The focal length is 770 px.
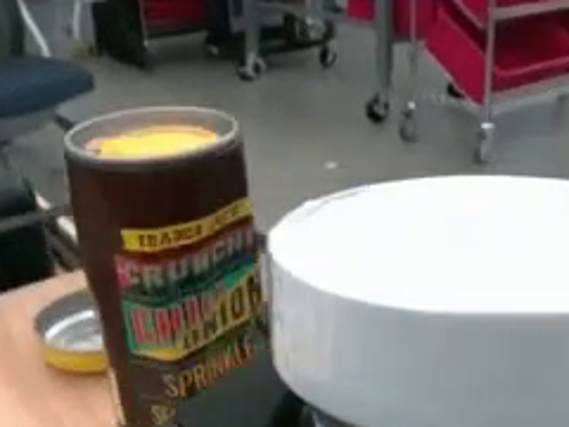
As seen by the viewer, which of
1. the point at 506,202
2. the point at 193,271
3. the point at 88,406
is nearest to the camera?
the point at 506,202

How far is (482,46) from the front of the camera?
115.30 inches

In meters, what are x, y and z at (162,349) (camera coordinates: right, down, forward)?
(-0.033, 0.039, 0.224)

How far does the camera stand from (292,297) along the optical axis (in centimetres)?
6.9

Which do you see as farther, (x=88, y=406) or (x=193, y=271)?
(x=88, y=406)

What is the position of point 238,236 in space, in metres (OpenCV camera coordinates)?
(-0.012, 0.007, 0.226)

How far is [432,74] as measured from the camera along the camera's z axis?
348.6cm

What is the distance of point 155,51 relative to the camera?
486.7 centimetres

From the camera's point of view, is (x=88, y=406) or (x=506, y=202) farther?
(x=88, y=406)

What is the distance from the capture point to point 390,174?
292.6cm

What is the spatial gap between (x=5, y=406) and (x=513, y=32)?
3056 millimetres

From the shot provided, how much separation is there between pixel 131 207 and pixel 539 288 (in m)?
0.159

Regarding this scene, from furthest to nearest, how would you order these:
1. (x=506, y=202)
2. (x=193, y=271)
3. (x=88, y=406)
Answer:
(x=88, y=406)
(x=193, y=271)
(x=506, y=202)

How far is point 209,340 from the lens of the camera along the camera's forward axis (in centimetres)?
22.8

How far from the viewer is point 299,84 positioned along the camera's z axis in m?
4.165

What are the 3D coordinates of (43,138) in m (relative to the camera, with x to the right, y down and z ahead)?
(-0.989, -0.312, 3.440)

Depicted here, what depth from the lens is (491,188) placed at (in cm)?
8.8

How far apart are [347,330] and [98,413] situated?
234 mm

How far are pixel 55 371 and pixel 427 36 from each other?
10.056ft

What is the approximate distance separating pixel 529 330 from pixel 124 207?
163 mm

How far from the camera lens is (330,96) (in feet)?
12.951

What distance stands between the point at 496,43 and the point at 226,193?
296.8 cm

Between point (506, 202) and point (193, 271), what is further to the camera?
point (193, 271)
